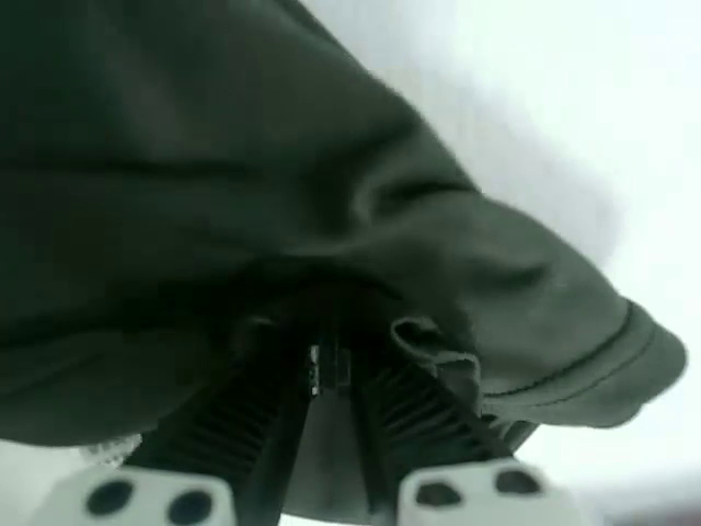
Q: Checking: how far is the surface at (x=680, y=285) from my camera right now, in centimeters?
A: The surface at (x=680, y=285) sits about 15.1 centimeters away.
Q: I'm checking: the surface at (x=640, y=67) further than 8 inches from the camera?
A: no
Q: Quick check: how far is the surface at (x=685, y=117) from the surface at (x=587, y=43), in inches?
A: They're about 1.3 inches apart.
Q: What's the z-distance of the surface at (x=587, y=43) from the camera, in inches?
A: That's 4.8 inches.
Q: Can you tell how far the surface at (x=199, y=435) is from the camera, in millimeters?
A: 87 millimeters or so.
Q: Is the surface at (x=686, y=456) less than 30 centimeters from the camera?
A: yes
